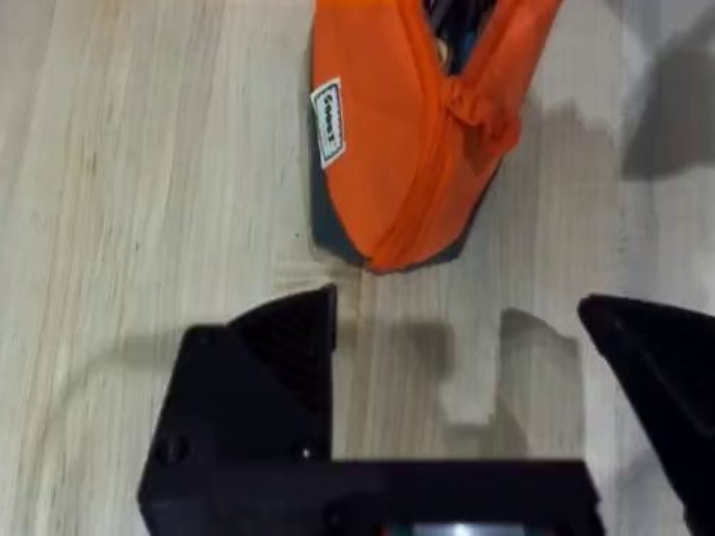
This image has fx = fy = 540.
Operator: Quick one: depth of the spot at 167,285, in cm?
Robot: 27.6 cm.
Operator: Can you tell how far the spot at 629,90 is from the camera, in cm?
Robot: 31.8 cm.
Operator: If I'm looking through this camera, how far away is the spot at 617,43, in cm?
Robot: 32.3 cm.
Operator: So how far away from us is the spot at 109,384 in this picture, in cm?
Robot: 26.5 cm.
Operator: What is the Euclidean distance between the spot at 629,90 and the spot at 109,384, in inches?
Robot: 12.8 in.
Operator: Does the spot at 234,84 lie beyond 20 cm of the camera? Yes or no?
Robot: Yes.
